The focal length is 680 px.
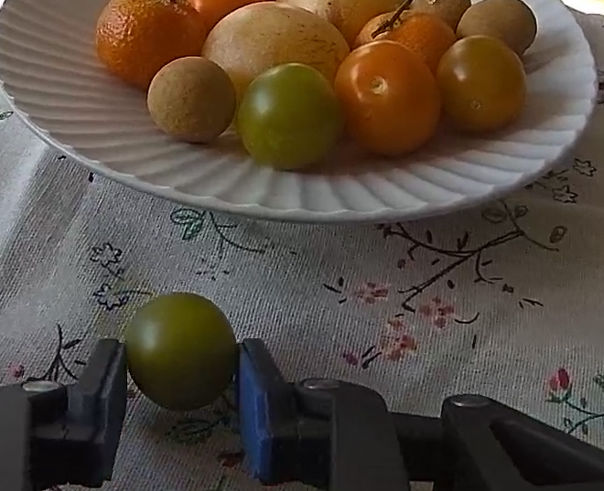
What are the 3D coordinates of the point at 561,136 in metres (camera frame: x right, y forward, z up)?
(0.073, 0.179, 0.029)

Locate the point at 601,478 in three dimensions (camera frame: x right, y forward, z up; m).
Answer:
(0.037, 0.073, -0.028)

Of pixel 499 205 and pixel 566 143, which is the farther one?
pixel 499 205

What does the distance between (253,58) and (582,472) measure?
151 millimetres

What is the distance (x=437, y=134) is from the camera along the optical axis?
0.645 feet

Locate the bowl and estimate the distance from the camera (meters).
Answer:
(48, 70), 0.196 meters

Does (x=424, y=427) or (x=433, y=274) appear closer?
(x=424, y=427)

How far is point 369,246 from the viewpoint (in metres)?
0.197

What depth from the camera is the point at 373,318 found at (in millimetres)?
178

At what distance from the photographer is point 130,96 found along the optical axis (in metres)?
0.207

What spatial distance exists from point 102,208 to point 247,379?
101mm

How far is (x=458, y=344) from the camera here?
173mm

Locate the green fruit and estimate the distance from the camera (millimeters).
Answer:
(183, 348), 130 millimeters

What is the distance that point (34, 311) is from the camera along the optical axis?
173 millimetres

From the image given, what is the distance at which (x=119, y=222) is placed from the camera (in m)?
0.195

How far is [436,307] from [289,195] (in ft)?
0.169

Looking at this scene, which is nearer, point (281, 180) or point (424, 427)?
point (424, 427)

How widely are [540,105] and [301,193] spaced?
8.6cm

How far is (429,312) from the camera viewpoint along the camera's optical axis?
17.9 centimetres
